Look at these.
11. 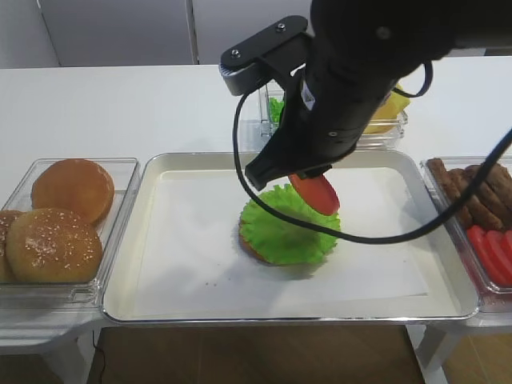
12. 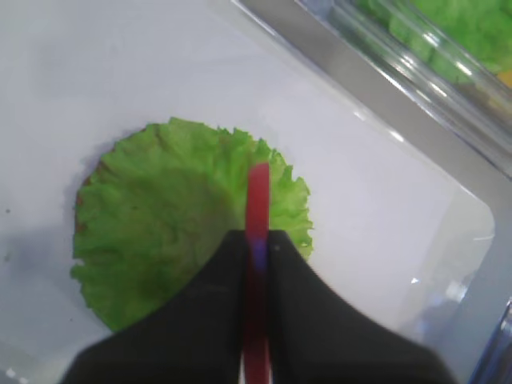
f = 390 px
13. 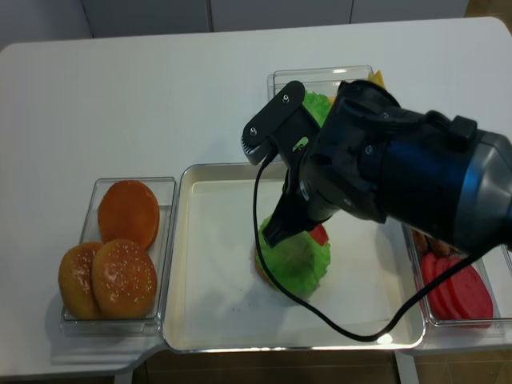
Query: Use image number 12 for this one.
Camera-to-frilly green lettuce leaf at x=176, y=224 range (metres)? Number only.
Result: 0.192
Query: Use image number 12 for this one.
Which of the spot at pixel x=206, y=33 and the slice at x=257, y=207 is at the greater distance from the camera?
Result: spot at pixel x=206, y=33
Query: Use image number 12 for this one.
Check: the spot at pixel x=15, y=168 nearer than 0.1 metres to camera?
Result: no
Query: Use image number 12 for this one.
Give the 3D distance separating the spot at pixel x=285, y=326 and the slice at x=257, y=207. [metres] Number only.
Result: 0.056
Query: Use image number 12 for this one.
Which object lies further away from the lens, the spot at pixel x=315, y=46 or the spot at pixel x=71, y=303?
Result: spot at pixel x=315, y=46
